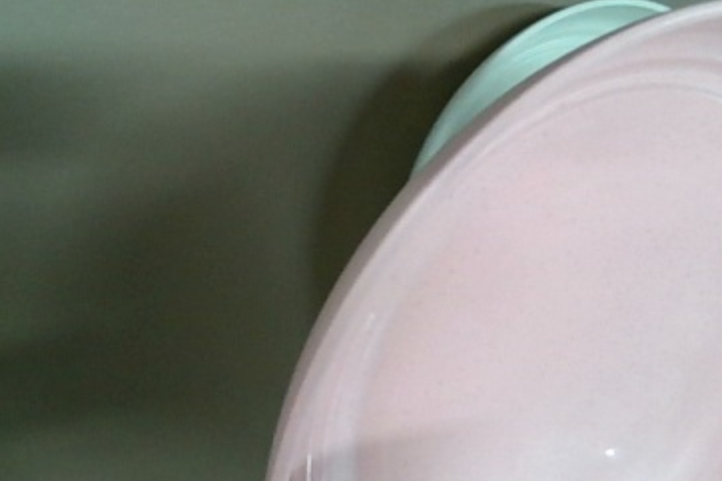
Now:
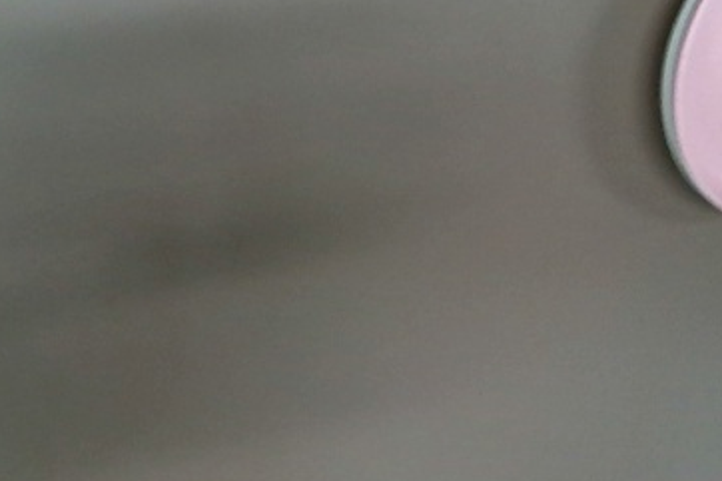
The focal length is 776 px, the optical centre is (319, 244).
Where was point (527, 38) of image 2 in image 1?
[195, 185]
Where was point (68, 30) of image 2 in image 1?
out of view
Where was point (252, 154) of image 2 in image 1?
out of view
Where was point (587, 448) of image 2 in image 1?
out of view
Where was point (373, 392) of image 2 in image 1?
out of view
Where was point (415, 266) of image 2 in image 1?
out of view
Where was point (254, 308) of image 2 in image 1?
out of view
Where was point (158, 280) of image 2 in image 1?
out of view
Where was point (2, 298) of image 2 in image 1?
out of view
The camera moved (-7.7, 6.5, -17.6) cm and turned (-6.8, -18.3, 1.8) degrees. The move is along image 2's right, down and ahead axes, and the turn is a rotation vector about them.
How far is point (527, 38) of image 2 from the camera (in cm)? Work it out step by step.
Same point in image 1: (195, 185)
Lens distortion: small
With the camera's turn undone = (195, 185) rotated by (6.8, 18.3, -1.8) degrees = (442, 90)
Disparity in x = 442 - 527 = -85 px
Pixels from centre = 442 - 319 = 123 px
Depth = (focal length * move right - pixels from centre * move ahead) / disparity = (776 * (-7.7) - 123 * (-17.6)) / (-85) = (-5975.2 - (-2164.8)) / (-85) = -3810.4 / (-85) = 44.8 cm
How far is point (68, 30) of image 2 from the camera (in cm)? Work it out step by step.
Same point in image 1: out of view, so can't triangulate
Depth ≈ 39.7 cm
